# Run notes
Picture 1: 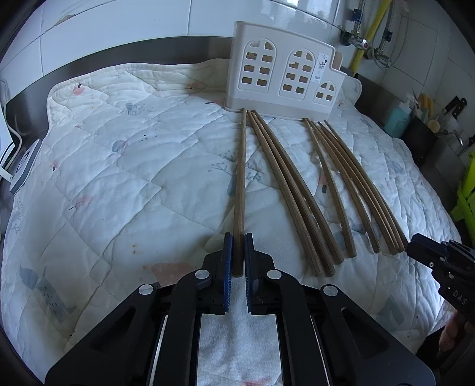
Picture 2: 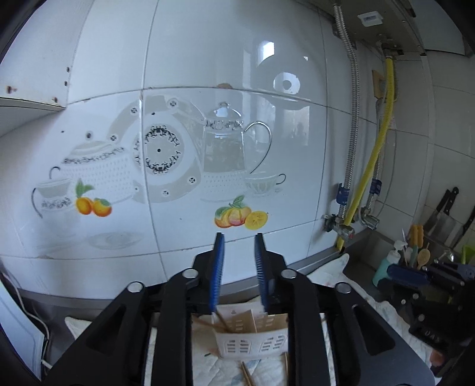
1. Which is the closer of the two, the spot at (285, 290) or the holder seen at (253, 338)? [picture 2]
the spot at (285, 290)
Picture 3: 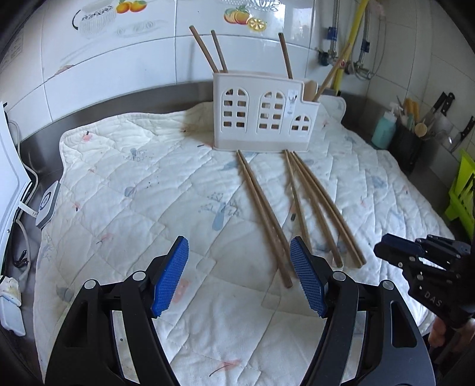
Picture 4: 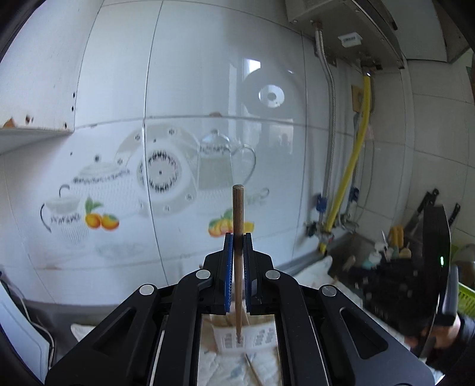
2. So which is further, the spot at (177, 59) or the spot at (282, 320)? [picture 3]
the spot at (177, 59)
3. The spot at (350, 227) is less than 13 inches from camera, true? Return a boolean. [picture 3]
true
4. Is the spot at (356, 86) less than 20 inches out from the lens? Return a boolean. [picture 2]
true
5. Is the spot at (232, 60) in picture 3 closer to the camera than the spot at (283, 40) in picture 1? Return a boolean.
false
